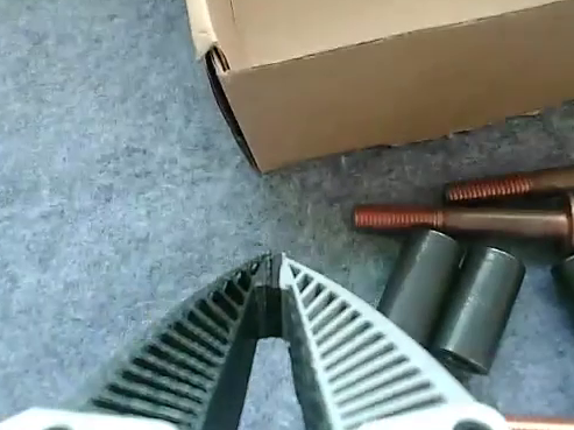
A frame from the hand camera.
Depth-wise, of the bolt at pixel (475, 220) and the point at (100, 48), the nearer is the bolt at pixel (475, 220).
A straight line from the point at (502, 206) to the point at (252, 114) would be 8.5 cm long.
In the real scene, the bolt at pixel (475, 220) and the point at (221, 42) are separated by 9.2 cm, point to point.
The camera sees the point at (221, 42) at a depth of 14.2 cm.
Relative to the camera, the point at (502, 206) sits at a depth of 16.8 cm.
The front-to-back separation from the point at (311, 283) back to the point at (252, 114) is 3.4 cm.
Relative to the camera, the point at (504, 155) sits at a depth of 17.7 cm.
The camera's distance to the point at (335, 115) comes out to 15.8 cm.
